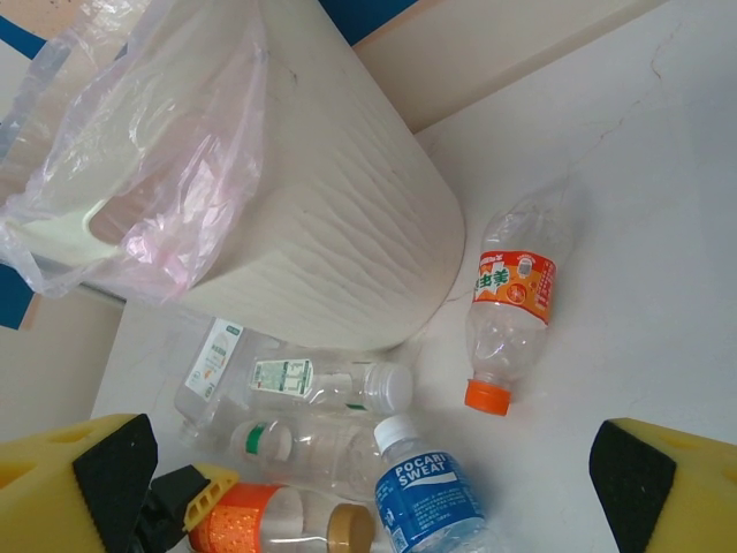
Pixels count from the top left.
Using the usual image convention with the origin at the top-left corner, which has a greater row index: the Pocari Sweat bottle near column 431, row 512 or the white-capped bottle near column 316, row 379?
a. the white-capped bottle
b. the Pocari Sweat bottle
b
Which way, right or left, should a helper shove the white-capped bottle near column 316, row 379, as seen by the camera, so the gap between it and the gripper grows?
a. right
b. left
b
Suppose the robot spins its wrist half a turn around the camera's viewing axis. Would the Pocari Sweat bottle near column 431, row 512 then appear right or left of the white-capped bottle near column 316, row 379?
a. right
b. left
b
